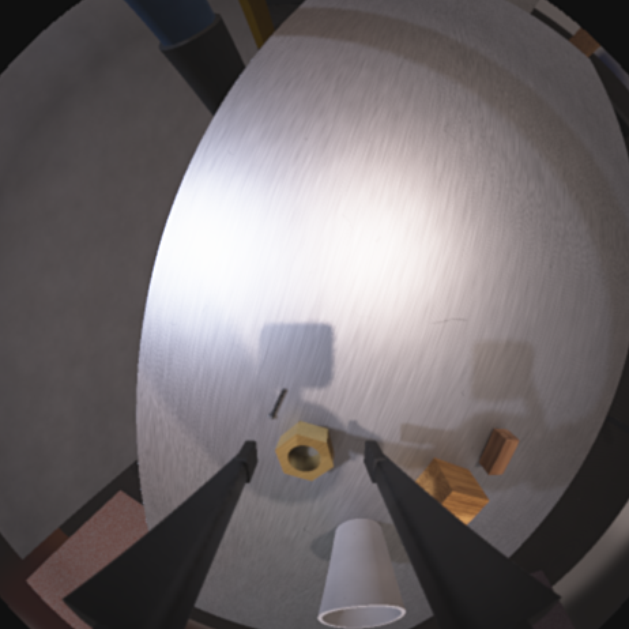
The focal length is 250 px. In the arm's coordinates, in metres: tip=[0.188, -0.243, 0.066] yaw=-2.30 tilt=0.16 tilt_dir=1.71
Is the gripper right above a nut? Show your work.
Nut: at (301, 462)
Where the gripper would land: (317, 414)
Error right in the image ~ -0.011 m
Error up in the image ~ -0.040 m
Image right, in the arm's axes = (cos(yaw), sin(yaw)) = (cos(-2.30), sin(-2.30)) = (-0.666, -0.746)
Image up, in the arm's axes = (-sin(yaw), cos(yaw)) = (0.746, -0.666)
Move = error right * image right + error up * image up = -0.011 * (-0.666, -0.746) + (-0.040) * (0.746, -0.666) = (-0.023, 0.035) m
Target = tip + move = (0.188, -0.243) + (-0.023, 0.035) = (0.165, -0.208) m
Length of the move = sqrt((-0.023)**2 + 0.035**2) = 0.042 m
Lined up (within 0.02 m)? 0.042 >= 0.02, so no
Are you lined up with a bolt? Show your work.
Bolt: at (278, 400)
Where the gripper would land: (317, 414)
Error right in the image ~ -0.028 m
Error up in the image ~ 0.011 m
Image right, in the arm's axes = (cos(yaw), sin(yaw)) = (cos(-2.30), sin(-2.30)) = (-0.666, -0.746)
Image up, in the arm's axes = (-sin(yaw), cos(yaw)) = (0.746, -0.666)
Move = error right * image right + error up * image up = -0.028 * (-0.666, -0.746) + 0.011 * (0.746, -0.666) = (0.027, 0.014) m
Target = tip + move = (0.188, -0.243) + (0.027, 0.014) = (0.215, -0.229) m
Length of the move = sqrt(0.027**2 + 0.014**2) = 0.030 m
Lined up (within 0.02 m)? 0.030 >= 0.02, so no
